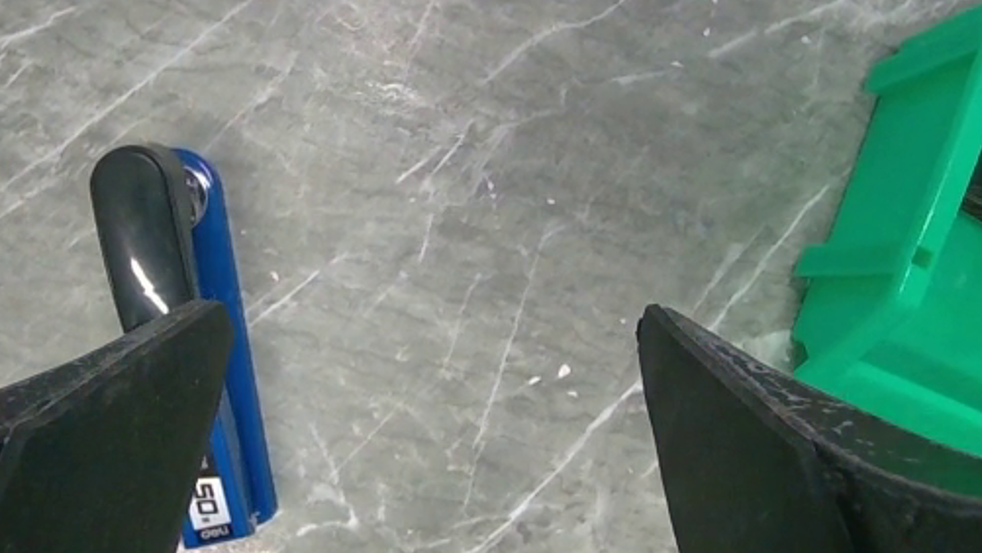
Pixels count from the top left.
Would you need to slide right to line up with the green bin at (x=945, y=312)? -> yes
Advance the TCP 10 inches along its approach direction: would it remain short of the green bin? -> no
